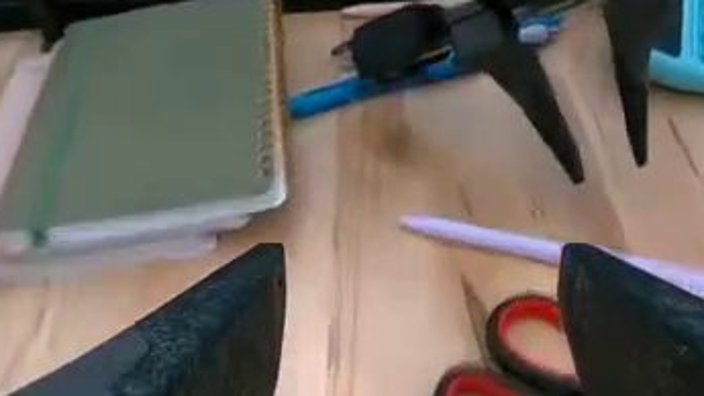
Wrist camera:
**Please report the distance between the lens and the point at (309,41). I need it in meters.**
Roughly 0.431 m.

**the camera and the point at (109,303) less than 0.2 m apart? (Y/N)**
N

